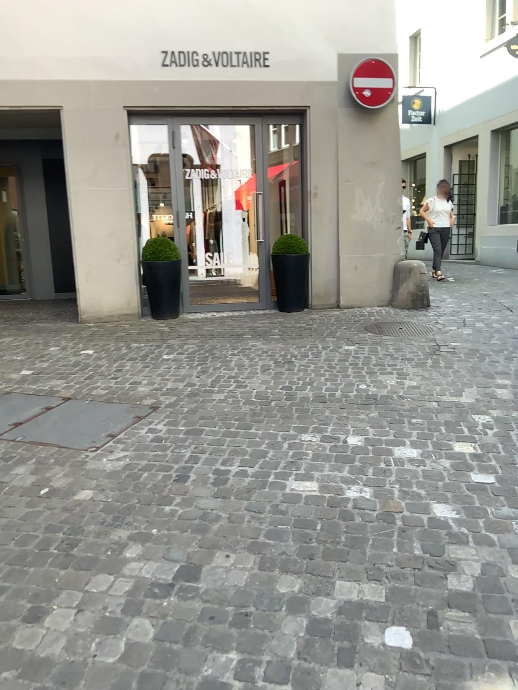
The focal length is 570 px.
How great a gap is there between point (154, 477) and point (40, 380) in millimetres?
1975

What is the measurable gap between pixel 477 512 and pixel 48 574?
173cm

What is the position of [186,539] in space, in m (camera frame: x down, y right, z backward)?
(0.79, -0.30, -2.31)

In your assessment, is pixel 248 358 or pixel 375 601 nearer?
pixel 375 601

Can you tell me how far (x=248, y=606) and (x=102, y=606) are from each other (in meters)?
0.49

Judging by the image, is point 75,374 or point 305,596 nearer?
point 305,596

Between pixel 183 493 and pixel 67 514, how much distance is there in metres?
0.51

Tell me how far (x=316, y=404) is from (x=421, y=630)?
201 cm

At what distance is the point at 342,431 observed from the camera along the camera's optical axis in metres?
3.30

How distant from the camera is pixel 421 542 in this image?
2.24 m

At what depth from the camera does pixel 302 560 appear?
2.15 metres

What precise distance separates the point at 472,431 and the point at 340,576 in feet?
5.02

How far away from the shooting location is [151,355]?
490cm

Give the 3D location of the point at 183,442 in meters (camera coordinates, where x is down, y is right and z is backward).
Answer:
(0.56, -0.43, -3.24)

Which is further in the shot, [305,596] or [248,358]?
[248,358]

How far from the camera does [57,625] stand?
1.86 m

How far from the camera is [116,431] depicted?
11.2ft

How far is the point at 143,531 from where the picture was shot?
2.38m

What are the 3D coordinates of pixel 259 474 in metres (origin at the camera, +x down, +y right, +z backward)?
(0.65, -0.01, -2.83)

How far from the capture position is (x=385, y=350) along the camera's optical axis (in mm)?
4887

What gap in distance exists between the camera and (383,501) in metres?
2.54
